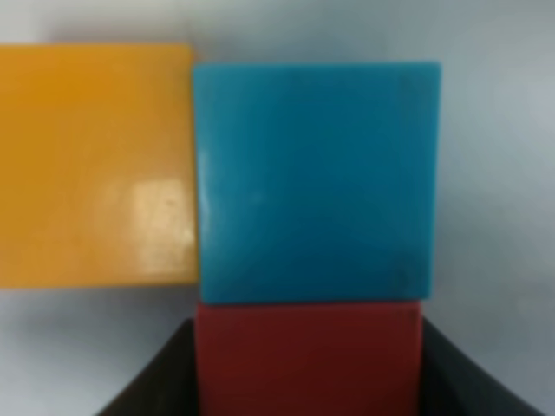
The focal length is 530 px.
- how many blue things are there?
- there is one blue thing.
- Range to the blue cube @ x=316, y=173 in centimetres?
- about 9.7cm
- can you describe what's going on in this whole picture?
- an orange block sits on the left beside a blue one, and a dark red block is at the bottom edge between two black gripper fingers. the surface behind them is a plain, blurry grey.
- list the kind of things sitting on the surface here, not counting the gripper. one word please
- blocks
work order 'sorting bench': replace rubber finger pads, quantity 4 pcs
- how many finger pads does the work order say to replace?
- the work order says to replace 4 pcs.
